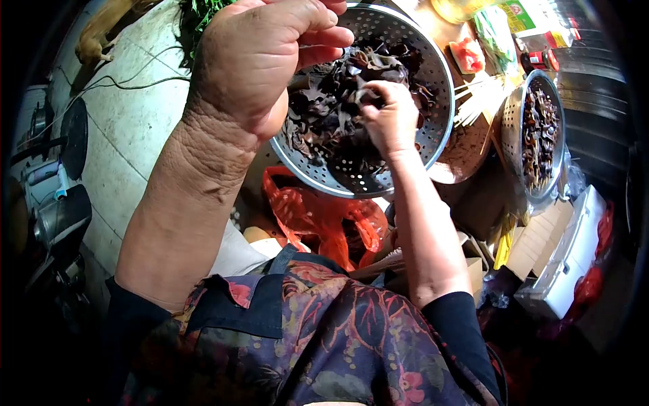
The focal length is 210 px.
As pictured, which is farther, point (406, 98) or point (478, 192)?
point (478, 192)

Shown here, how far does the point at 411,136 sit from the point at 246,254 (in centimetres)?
32.5

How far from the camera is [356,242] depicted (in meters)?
0.616

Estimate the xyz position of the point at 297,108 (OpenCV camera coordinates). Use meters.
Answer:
(-0.052, -0.150, 0.338)

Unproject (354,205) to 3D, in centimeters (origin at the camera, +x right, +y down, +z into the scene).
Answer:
(6.4, 2.5, 47.8)

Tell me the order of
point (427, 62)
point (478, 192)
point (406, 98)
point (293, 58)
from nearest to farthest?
point (293, 58), point (406, 98), point (427, 62), point (478, 192)

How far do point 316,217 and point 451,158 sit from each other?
50.6 cm

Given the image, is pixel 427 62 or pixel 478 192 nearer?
pixel 427 62

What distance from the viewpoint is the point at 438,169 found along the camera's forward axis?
575 mm

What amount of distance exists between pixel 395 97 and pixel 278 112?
0.697ft

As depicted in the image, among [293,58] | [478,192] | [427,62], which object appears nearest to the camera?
[293,58]

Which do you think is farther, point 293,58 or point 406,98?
point 406,98

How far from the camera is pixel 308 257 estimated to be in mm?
429

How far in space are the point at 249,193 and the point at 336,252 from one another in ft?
0.982

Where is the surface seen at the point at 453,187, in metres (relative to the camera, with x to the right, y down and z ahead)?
(0.507, -0.028, 0.728)

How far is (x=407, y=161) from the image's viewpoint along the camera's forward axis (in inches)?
10.83

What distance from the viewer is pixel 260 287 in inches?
7.17

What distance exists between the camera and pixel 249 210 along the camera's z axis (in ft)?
1.958

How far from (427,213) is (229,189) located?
23.5 cm

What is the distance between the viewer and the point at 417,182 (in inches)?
10.48

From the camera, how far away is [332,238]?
1.641 feet

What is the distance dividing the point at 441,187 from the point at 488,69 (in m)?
0.486

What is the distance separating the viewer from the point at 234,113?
0.084 m
